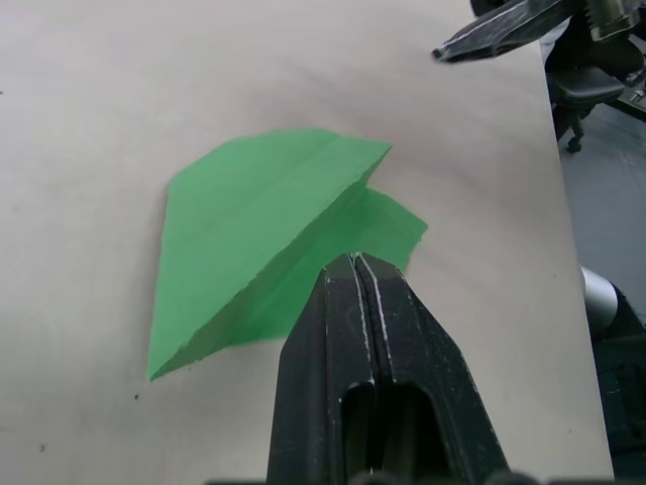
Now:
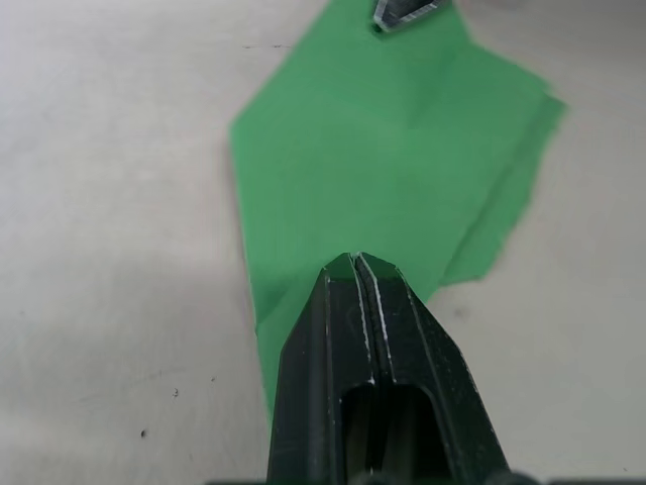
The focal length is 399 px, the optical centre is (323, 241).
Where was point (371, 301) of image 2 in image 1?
on the gripper
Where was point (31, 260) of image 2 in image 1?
[60, 269]
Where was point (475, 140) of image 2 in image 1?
[387, 252]
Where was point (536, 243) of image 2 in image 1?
hidden
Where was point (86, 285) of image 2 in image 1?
[100, 295]
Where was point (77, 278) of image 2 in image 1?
[94, 289]
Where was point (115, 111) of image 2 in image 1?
[142, 174]
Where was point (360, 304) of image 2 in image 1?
on the gripper
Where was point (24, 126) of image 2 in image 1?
[69, 169]
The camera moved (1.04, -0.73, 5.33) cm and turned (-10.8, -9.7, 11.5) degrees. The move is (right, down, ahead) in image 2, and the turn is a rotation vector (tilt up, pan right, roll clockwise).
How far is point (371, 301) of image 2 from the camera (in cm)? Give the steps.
Same point in image 1: it moves with the camera, so can't triangulate
Depth by eye ≈ 7.2 cm
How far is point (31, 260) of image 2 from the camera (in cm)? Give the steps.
Same point in image 1: (60, 269)
Lens distortion: small
Corrected for the turn = (60, 269) rotated by (10.8, 9.7, -11.5) degrees = (151, 236)
Shift in x = 151 - 31 = 120 px
Pixels from centre = 151 - 323 = -172 px
Depth = (focal length · move right - pixels from centre · move ahead) / shift = (399 · 1.04 - (-172) · 5.33) / 120 = (414.96 - (-916.76)) / 120 = 1331.72 / 120 = 11.1 cm
